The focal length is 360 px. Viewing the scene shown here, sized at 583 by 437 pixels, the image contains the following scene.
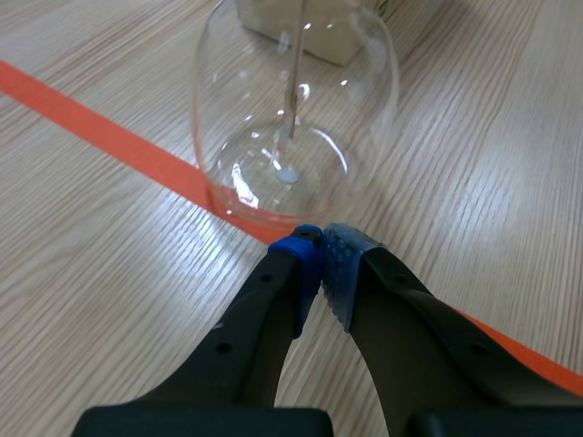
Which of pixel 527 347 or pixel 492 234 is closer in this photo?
pixel 527 347

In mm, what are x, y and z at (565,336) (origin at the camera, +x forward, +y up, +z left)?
(172, -54, -131)

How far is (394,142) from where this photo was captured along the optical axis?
22.7 centimetres

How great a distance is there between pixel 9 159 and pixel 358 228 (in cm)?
19.4

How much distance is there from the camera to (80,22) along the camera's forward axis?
258 millimetres

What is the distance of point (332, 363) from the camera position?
0.157 m

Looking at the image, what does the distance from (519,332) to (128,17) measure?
12.82 inches

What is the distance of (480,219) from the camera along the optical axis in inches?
7.98

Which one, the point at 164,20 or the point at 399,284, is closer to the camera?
the point at 399,284

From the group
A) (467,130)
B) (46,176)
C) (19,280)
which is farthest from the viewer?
(467,130)

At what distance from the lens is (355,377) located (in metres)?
0.155

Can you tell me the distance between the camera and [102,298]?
16.2 centimetres

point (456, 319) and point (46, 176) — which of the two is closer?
point (456, 319)

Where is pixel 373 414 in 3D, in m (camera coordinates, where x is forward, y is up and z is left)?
(0.148, -0.078, -0.032)

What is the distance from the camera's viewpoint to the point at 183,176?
0.651 ft

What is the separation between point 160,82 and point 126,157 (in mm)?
65

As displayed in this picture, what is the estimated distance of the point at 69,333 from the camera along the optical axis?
15.3 cm

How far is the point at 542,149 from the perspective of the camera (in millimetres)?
235

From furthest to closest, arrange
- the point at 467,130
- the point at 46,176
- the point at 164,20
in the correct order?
1. the point at 164,20
2. the point at 467,130
3. the point at 46,176

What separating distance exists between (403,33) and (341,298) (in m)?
0.259

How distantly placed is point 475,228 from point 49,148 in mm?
244

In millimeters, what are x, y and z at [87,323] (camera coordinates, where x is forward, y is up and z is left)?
(156, -43, 91)

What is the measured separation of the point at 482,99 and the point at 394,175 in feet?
0.348
